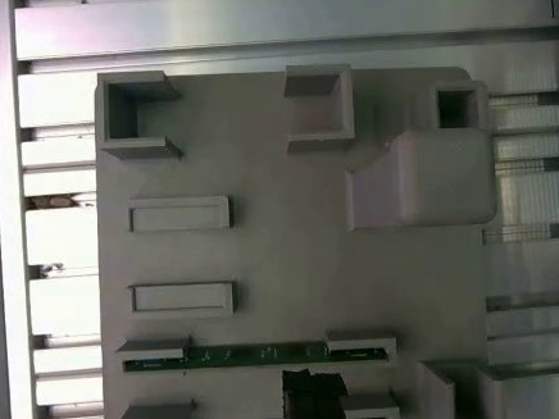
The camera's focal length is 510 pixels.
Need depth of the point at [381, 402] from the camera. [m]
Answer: The depth is 0.270 metres.
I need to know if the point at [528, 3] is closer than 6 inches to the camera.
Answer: No.
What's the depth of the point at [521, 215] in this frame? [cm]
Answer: About 29.7 centimetres from the camera.
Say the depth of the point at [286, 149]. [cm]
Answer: Depth: 28.7 centimetres.
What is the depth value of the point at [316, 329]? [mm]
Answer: Somewhere near 285 millimetres.
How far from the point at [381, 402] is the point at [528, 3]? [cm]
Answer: Around 24.8 centimetres, point to point.
